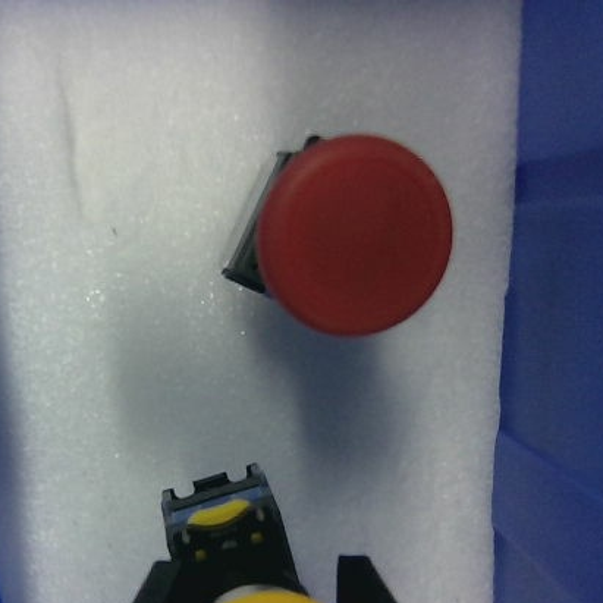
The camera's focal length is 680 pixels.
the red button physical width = 37 mm
